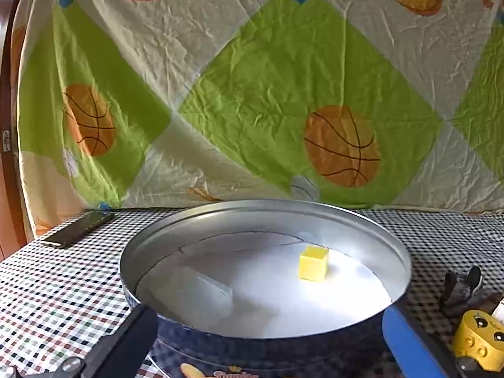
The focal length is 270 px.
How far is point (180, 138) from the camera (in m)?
0.495
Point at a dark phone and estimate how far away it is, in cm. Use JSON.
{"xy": [70, 234], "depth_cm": 40.1}
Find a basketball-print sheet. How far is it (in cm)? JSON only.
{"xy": [350, 65], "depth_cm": 42.7}
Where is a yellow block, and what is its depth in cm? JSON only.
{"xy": [315, 258], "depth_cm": 28.5}
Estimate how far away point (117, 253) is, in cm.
35.9
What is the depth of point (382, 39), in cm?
40.4
